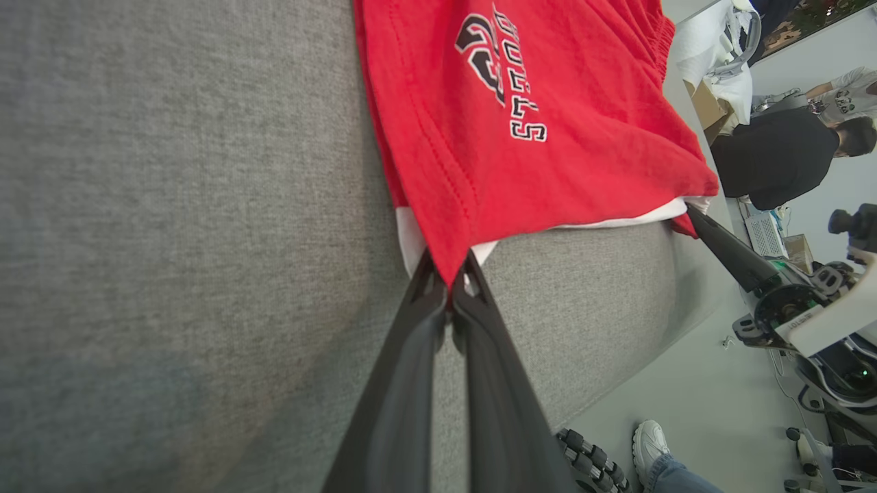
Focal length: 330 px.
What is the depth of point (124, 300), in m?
0.062
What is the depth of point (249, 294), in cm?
7.6
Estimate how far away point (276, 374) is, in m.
0.078
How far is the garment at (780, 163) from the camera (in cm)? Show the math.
True size ≈ 32.9 cm
Endpoints: (758, 117), (796, 196)
Apparent size = sqrt((796 - 758)^2 + (196 - 117)^2) = 88 px
Distance from the camera = focal length * true size / apparent size = 330 * 32.9 / 88 = 123.4 cm
